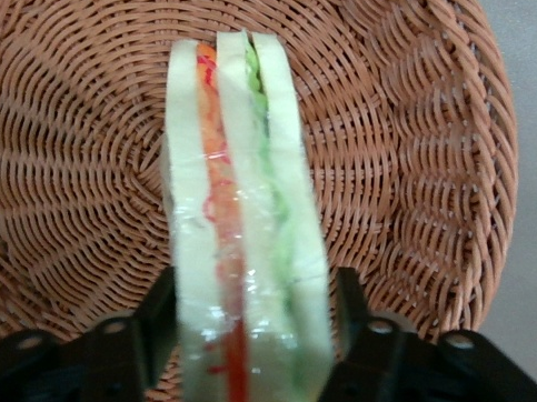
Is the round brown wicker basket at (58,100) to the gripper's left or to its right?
Left
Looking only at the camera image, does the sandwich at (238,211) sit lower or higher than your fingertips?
Higher
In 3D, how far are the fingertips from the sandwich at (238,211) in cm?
3.9 cm
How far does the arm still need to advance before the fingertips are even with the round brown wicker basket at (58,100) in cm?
6.3 cm
